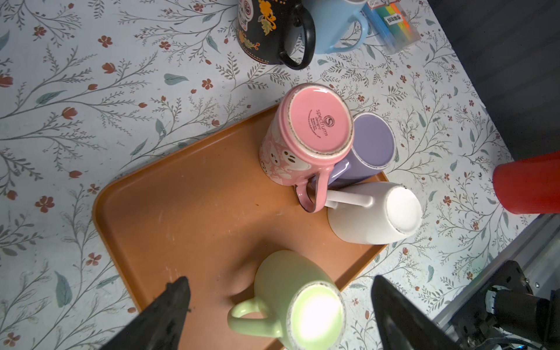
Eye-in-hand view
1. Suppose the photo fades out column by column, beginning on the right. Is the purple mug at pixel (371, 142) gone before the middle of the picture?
yes
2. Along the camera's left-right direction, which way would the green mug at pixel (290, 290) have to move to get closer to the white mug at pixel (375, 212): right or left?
right
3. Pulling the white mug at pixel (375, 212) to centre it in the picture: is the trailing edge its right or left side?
right
